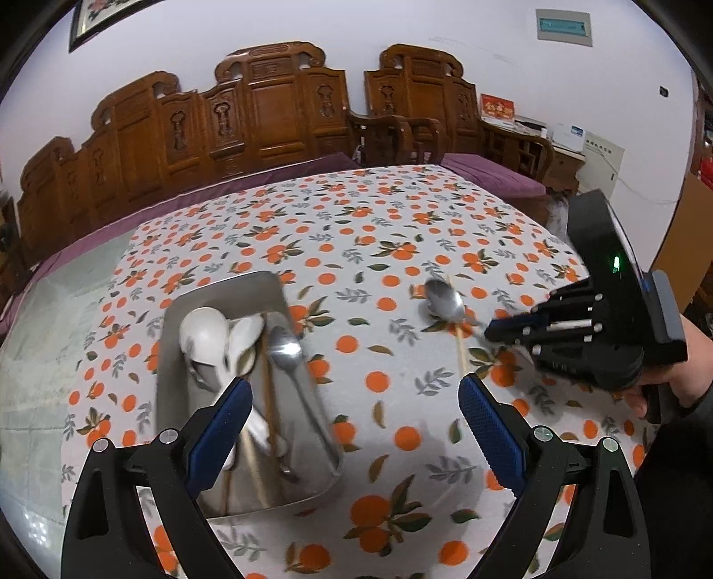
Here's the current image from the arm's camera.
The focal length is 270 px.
> What is the direct line distance between the steel spoon at column 287, row 351 and the metal tray at column 174, row 321?
Somewhere around 4.8 inches.
> What is the direct line distance between point column 456, row 453 and point column 493, row 163?
Somewhere around 57.5 inches.
> What is the direct line distance between point column 551, row 301 and point column 174, row 364?
Somewhere around 13.4 inches.
